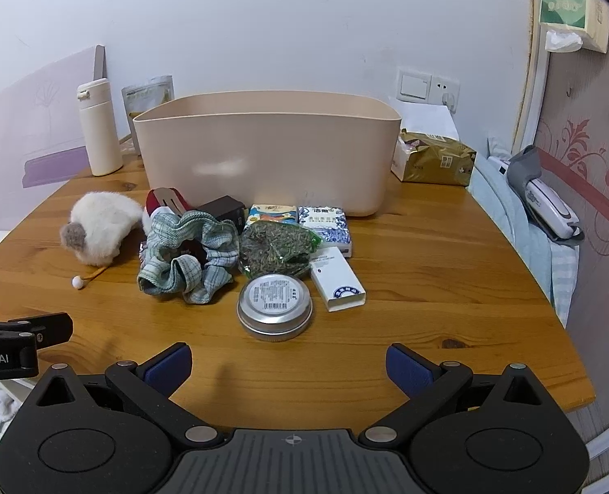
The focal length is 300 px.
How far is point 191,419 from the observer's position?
0.058 metres

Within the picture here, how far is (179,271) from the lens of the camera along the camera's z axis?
20.9 cm

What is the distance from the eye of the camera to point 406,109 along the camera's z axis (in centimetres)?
47.5

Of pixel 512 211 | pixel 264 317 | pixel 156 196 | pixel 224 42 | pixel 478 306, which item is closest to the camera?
pixel 264 317

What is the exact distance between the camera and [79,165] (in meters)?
0.681

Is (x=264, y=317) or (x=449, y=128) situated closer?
(x=264, y=317)

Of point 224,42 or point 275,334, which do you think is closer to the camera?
point 275,334

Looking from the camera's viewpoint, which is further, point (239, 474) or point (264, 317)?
point (264, 317)

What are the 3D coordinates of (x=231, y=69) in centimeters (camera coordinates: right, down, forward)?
(-17.8, -46.0, 66.7)

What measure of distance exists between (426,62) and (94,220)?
2.599ft

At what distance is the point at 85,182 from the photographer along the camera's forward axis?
0.451 metres

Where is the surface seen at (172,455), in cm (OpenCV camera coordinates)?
(-2.6, 4.0, 4.5)

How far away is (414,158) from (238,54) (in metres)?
0.526

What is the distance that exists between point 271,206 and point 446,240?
200mm

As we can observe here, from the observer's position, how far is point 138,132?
0.279m

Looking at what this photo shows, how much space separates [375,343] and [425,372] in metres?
0.114

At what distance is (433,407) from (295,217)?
9.99 inches

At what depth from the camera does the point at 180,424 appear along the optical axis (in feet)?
0.181

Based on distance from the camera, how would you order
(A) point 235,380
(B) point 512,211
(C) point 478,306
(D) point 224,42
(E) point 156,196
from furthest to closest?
(D) point 224,42 → (B) point 512,211 → (E) point 156,196 → (C) point 478,306 → (A) point 235,380

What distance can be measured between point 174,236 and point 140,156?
0.446m

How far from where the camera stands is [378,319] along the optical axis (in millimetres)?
225

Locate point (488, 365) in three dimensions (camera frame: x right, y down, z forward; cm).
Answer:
(14.2, 8.6, 18.9)

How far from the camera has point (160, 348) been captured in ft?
0.628
